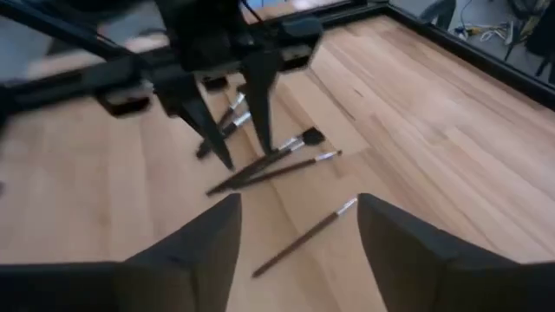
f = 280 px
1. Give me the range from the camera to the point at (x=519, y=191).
I'd estimate 298 mm.
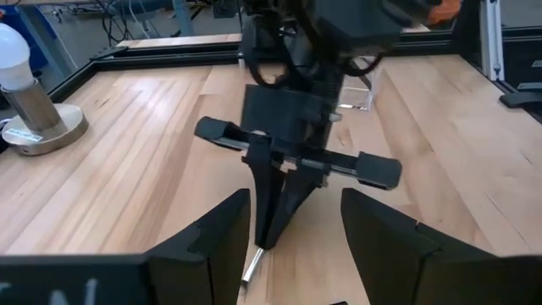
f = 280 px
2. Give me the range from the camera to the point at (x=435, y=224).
I'd estimate 250 mm.
